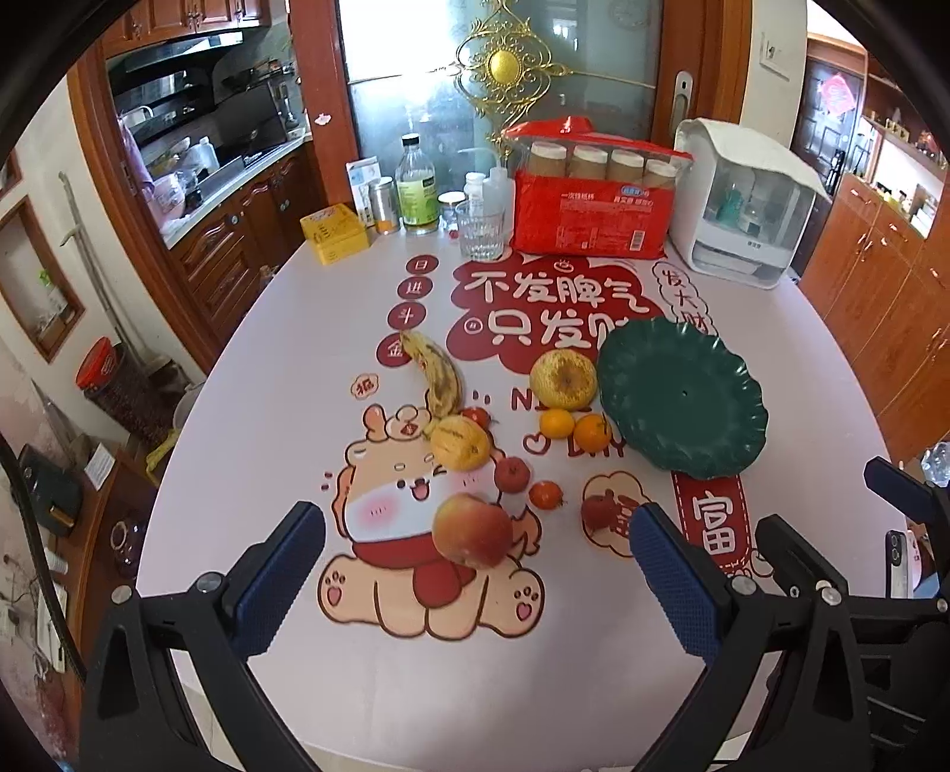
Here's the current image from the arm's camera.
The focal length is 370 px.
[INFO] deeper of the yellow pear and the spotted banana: the spotted banana
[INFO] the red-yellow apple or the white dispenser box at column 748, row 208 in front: the red-yellow apple
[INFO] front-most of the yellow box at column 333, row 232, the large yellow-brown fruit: the large yellow-brown fruit
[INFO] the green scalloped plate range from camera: 39.2 cm
